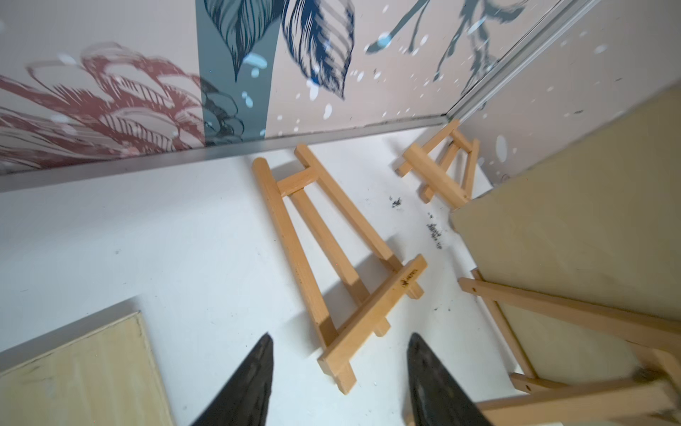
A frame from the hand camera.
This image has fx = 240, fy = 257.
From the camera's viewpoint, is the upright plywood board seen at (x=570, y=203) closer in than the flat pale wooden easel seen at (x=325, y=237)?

Yes

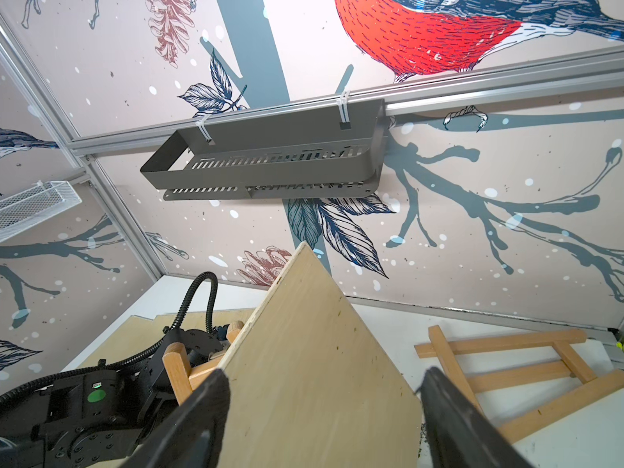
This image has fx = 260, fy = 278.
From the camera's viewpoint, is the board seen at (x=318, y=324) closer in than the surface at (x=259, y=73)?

Yes

